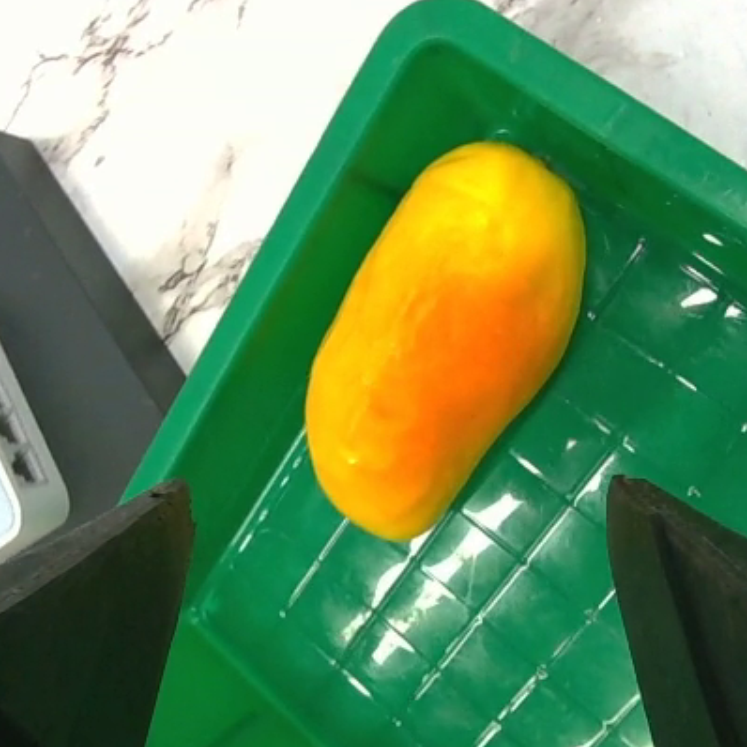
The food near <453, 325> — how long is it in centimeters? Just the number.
10.9
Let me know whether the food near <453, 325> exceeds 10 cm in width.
Nope
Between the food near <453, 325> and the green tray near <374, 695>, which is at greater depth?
green tray
